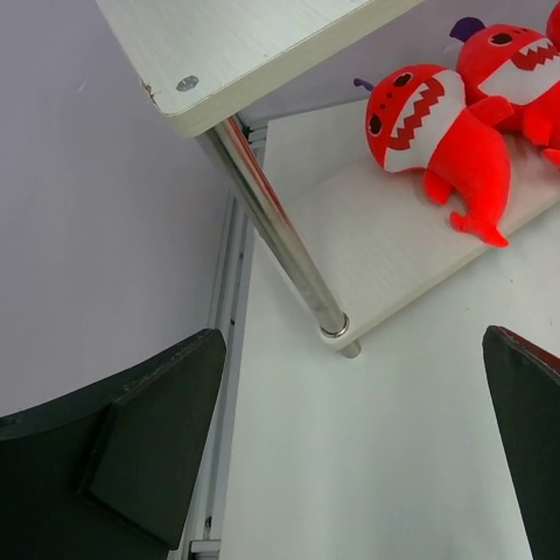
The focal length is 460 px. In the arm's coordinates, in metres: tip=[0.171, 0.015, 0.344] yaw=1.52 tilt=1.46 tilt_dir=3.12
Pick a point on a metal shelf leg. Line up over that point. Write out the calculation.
Metal shelf leg: at (224, 142)
Going straight down, the gripper lands at: (439, 497)
Offset right in the image: about -0.077 m
Offset up in the image: about 0.134 m
Image right, in the arm's axes = (cos(yaw), sin(yaw)) = (cos(1.52), sin(1.52)) = (0.051, 0.999)
Image up, in the arm's axes = (-sin(yaw), cos(yaw)) = (-0.999, 0.051)
Move = offset right * image right + offset up * image up = -0.077 * (0.051, 0.999) + 0.134 * (-0.999, 0.051) = (-0.138, -0.070) m
Goal = tip + move = (0.171, 0.015) + (-0.138, -0.070) = (0.033, -0.055) m
Distance to move = sqrt((-0.138)^2 + (-0.070)^2) = 0.155 m
Already lined up (within 0.02 m)? 0.155 >= 0.02, so no
